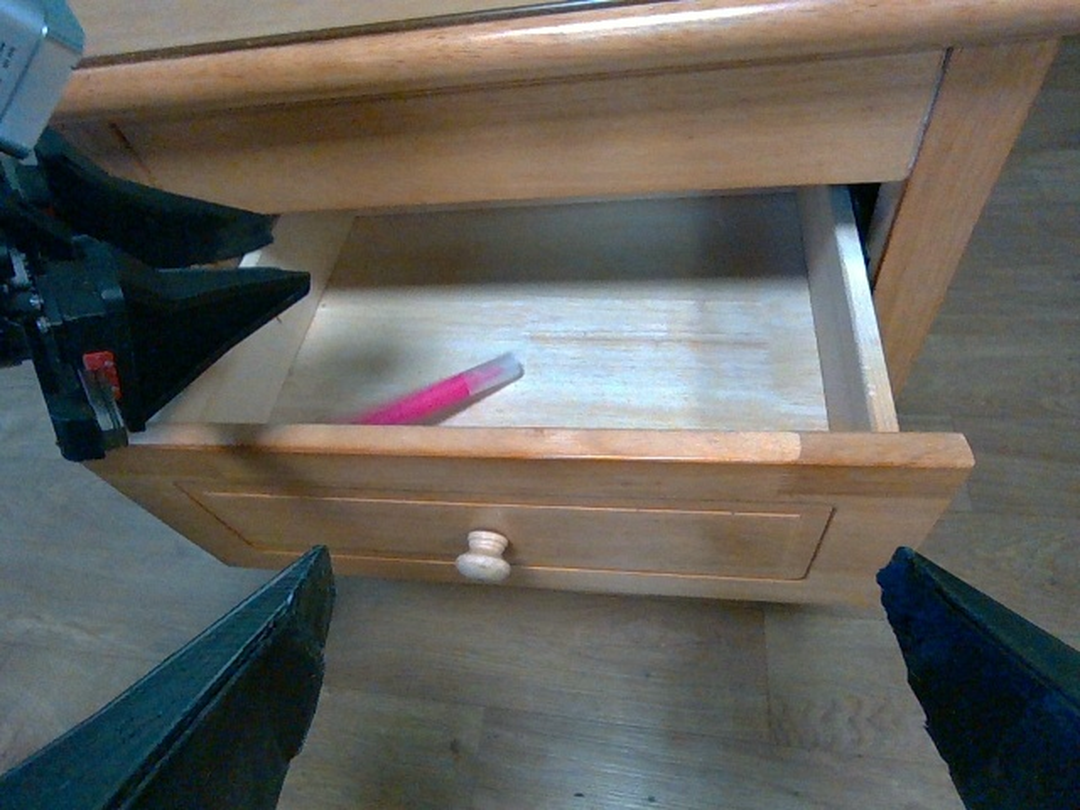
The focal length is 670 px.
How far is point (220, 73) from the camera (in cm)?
28.2
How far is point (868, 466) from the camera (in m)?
0.220
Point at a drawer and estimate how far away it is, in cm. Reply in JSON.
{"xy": [696, 439], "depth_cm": 23.3}
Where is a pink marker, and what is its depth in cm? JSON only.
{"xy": [466, 387], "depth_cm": 38.7}
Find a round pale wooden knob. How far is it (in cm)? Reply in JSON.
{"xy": [481, 564], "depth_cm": 28.7}
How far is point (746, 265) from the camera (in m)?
0.419
